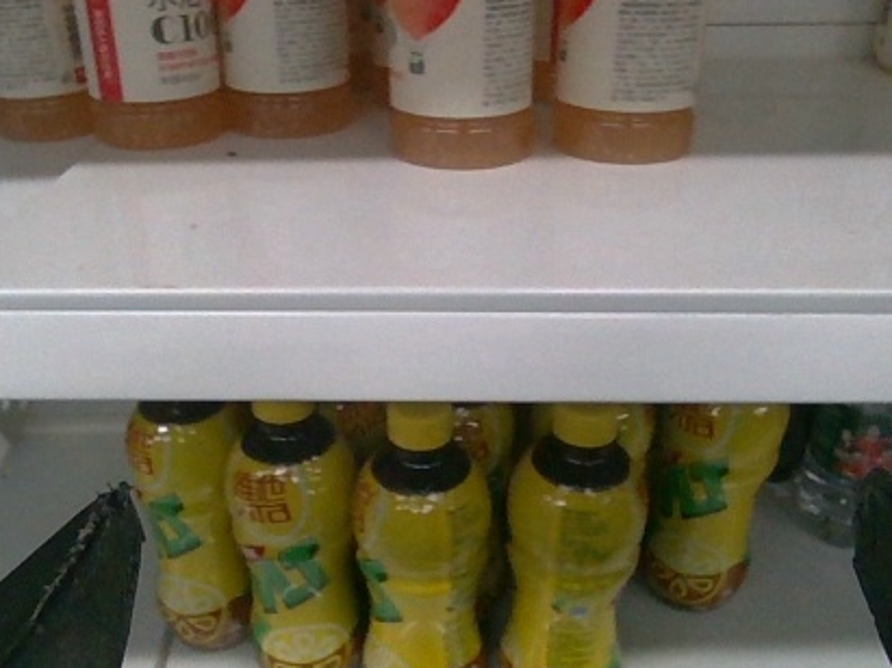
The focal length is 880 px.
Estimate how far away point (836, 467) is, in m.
0.567
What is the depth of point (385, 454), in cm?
41.1
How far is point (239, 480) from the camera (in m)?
0.424
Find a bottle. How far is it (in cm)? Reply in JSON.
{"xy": [419, 493], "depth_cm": 39.8}
